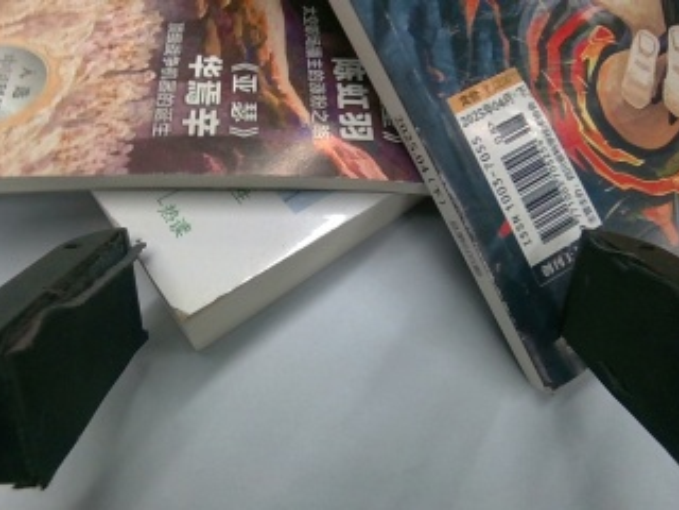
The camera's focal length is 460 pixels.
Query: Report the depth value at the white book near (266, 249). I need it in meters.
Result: 0.093 meters, roughly.
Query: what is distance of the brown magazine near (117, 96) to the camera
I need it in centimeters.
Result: It's roughly 10.0 centimeters from the lens.
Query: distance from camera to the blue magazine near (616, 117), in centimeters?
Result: It's roughly 10.9 centimeters from the lens.
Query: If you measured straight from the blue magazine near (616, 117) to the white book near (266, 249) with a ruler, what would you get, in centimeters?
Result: I get 8.6 centimeters.
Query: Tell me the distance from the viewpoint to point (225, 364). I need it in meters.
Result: Depth: 0.099 meters.
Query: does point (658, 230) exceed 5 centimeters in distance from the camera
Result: yes
